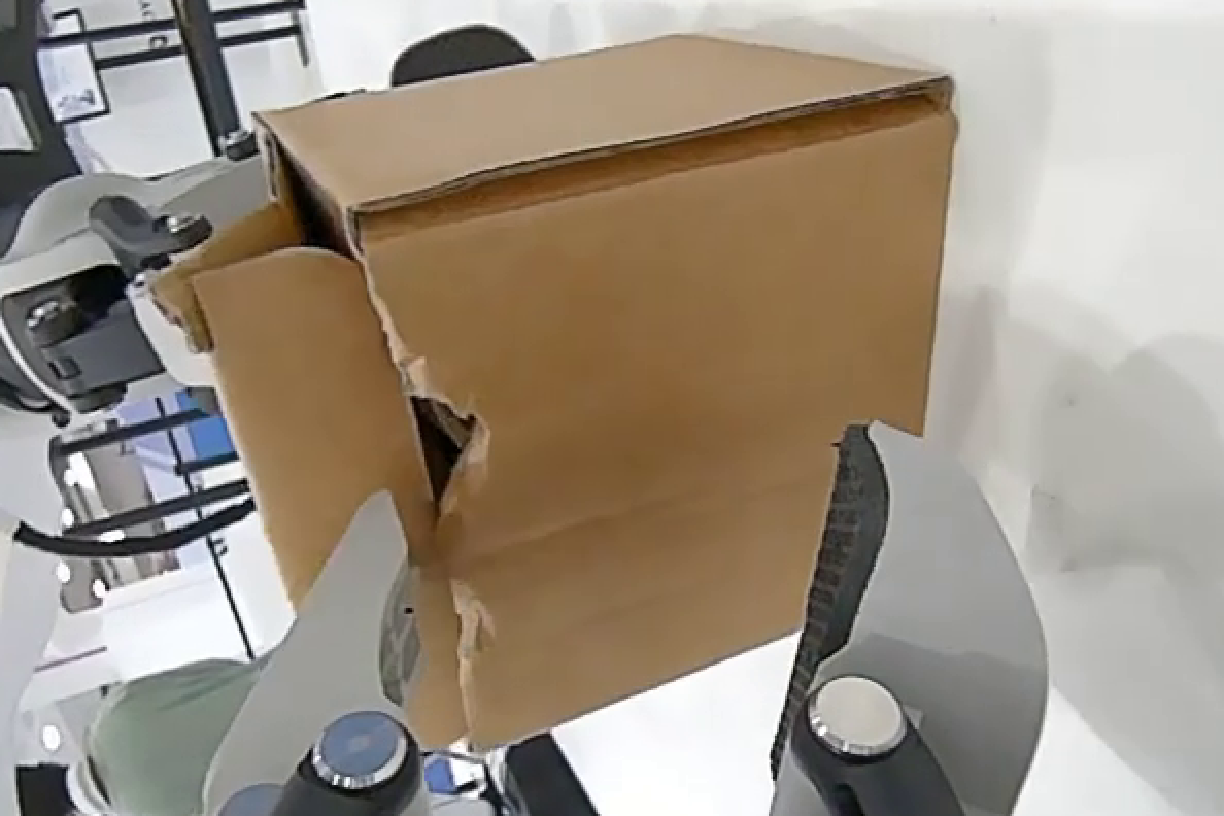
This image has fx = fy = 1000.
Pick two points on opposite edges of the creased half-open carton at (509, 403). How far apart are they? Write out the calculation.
Actual size: about 9.3 cm
Opposite edges: (241, 453), (934, 326)
Size in pixels = sqrt((934 - 241)^2 + (453 - 326)^2) = 705 px
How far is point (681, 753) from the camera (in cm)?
33.3
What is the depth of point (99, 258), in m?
0.21
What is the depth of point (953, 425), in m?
0.15
